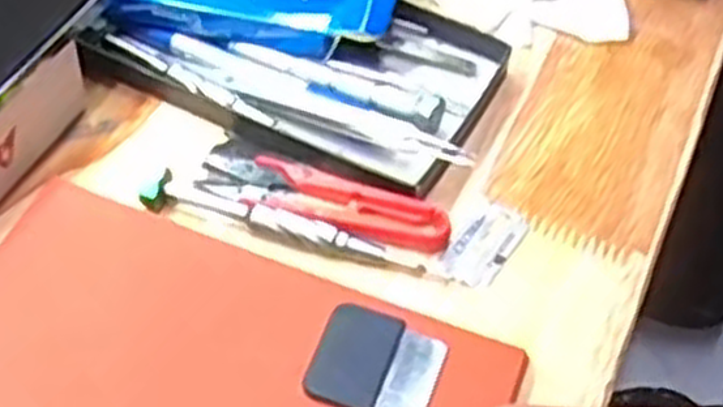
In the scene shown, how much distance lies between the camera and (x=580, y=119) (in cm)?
44.4

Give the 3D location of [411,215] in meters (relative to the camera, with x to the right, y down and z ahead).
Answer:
(0.019, 0.005, 0.398)

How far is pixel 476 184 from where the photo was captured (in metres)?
0.421

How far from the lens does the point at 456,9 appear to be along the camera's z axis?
480 mm

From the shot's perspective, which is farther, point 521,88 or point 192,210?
point 521,88

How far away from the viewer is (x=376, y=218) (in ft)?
1.301

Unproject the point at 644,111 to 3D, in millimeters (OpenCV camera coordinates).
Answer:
(122, -40, 449)

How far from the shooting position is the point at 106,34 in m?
0.440

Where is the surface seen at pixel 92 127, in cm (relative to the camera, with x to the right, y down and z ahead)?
(-11.3, -3.2, 42.7)

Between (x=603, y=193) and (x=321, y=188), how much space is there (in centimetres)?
11.5

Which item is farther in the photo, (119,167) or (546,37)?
(546,37)

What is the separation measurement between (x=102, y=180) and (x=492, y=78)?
173mm

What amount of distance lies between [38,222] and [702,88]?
0.289 meters

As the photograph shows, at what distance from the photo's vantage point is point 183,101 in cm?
43.3

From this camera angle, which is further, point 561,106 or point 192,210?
point 561,106

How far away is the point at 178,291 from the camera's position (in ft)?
1.218

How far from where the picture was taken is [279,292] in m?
0.372

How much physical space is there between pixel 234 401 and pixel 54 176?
12.4 centimetres

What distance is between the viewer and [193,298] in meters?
0.369

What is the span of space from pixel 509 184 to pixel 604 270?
53mm

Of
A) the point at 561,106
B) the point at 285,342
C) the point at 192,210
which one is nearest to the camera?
the point at 285,342

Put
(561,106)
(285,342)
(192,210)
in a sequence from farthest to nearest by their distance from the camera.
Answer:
(561,106)
(192,210)
(285,342)

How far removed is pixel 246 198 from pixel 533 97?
0.139m
